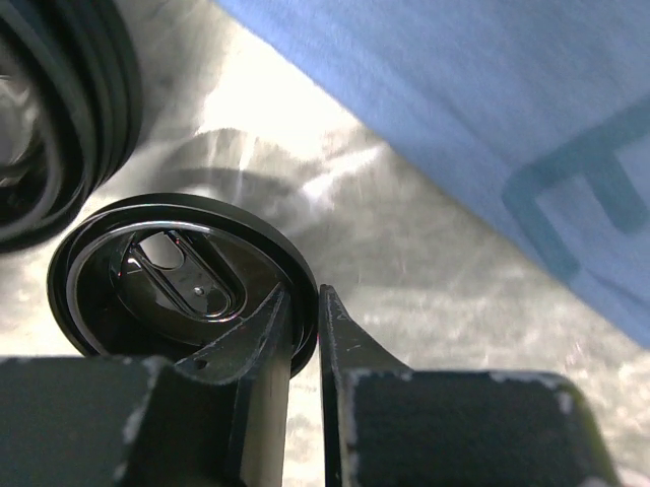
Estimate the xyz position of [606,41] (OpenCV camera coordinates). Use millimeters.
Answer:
(72, -52, 100)

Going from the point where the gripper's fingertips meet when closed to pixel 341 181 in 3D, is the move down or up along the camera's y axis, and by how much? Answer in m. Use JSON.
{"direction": "up", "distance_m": 0.040}

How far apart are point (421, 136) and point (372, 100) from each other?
18 mm

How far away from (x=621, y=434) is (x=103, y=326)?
234 mm

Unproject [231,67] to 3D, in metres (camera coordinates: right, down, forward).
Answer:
(-0.029, -0.055, 0.122)

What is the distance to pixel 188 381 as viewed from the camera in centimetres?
4.0

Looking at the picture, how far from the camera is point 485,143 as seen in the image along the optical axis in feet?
0.388

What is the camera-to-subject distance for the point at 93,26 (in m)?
0.092

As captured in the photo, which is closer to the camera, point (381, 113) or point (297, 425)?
point (381, 113)

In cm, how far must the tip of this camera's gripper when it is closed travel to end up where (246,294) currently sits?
2.4

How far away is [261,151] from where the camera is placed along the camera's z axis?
5.34 inches

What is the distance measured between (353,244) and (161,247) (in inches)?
2.76

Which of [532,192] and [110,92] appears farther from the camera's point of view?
[532,192]

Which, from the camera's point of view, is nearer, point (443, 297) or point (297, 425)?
point (443, 297)

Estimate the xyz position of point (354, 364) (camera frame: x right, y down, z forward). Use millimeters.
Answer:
(6, 23, 77)

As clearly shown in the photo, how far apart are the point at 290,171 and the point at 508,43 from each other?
0.075 metres

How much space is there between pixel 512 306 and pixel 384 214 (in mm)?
65

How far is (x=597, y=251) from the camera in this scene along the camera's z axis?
13.1cm

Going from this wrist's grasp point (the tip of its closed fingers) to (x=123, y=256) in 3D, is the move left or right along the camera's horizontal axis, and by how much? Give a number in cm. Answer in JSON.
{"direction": "left", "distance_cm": 6.7}

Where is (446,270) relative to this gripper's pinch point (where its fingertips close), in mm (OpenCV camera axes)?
(52, -8, 1)

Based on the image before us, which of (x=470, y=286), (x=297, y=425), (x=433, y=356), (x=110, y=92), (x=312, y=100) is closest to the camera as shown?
(x=110, y=92)

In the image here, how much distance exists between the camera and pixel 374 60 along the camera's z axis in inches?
4.30

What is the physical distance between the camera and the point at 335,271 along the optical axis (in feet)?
0.521

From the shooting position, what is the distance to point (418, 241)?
0.146 m

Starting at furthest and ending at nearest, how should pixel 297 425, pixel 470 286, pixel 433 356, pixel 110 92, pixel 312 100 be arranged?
pixel 297 425, pixel 433 356, pixel 470 286, pixel 312 100, pixel 110 92

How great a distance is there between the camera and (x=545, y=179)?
121 millimetres
